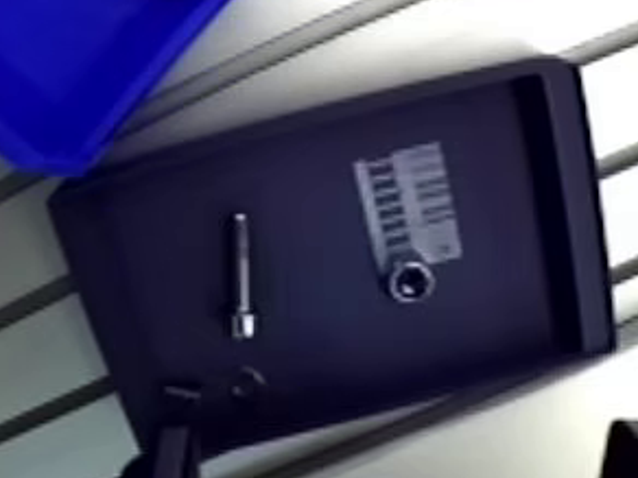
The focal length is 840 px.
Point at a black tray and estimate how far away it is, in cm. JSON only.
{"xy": [540, 217], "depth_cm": 33.3}
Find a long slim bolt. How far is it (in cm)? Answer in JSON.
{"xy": [243, 278], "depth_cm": 33.8}
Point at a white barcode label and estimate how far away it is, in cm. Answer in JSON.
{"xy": [403, 195], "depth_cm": 33.2}
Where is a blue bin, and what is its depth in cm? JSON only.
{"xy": [14, 22], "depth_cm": 30.7}
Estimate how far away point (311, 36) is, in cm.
31.7
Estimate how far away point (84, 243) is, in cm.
32.5
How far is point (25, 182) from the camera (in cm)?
34.2
